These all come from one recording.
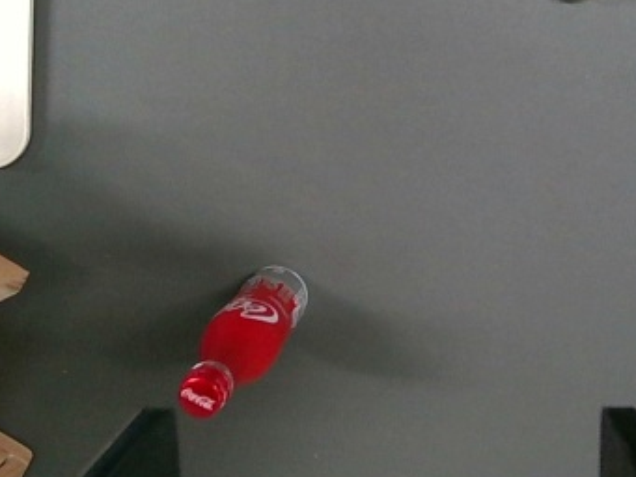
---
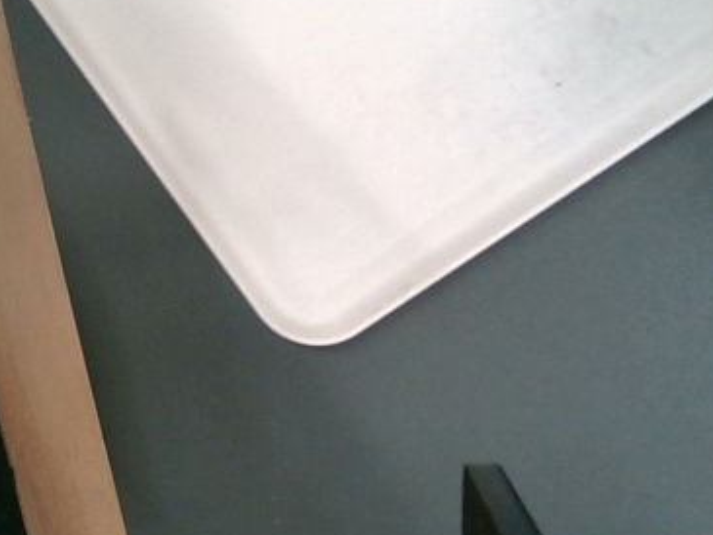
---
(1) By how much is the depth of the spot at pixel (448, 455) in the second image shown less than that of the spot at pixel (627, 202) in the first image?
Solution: 164 mm
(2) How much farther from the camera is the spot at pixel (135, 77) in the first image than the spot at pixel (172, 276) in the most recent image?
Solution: 212 mm
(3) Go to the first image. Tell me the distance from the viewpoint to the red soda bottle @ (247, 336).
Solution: 499 mm
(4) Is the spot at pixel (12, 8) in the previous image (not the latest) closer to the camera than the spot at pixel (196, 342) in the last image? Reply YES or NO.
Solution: NO
